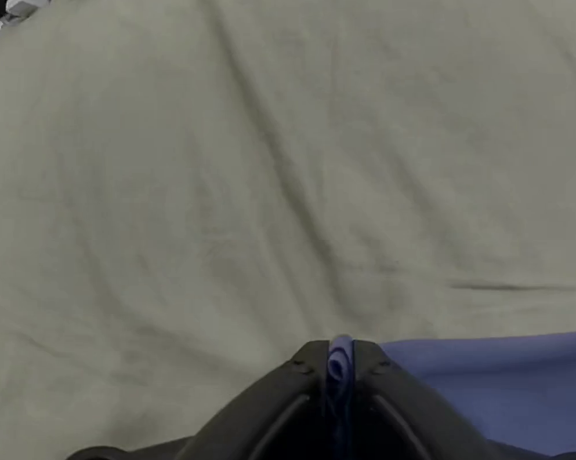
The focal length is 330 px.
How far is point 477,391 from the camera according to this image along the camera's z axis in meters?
0.11

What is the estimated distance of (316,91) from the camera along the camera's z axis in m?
0.19

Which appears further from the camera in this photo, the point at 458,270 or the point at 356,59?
the point at 356,59

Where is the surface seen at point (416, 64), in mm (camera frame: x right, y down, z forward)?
(85, -113, 193)

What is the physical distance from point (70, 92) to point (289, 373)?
296mm

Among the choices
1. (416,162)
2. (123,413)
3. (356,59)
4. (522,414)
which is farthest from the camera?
(356,59)

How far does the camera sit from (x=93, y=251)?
162mm

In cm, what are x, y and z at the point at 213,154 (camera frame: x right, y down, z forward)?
(-4.2, -4.1, 17.8)

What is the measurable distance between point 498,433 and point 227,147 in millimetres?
192

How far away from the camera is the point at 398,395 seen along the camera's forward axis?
0.07 m

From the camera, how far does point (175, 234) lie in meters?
0.16

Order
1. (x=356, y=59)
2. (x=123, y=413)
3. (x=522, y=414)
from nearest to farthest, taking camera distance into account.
(x=522, y=414)
(x=123, y=413)
(x=356, y=59)

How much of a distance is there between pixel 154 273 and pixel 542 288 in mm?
184

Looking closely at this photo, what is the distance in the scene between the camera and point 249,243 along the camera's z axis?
152 millimetres

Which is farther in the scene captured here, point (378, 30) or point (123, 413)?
point (378, 30)

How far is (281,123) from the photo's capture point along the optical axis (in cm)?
18.2

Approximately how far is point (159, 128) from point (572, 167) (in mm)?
259

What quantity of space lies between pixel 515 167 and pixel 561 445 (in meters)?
0.15

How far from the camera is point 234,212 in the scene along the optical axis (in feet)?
0.52

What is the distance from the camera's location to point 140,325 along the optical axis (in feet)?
0.46

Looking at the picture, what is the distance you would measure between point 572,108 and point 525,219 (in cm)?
11.7

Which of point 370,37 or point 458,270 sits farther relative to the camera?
point 370,37

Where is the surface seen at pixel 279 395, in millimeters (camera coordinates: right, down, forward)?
(-4, 44, 81)
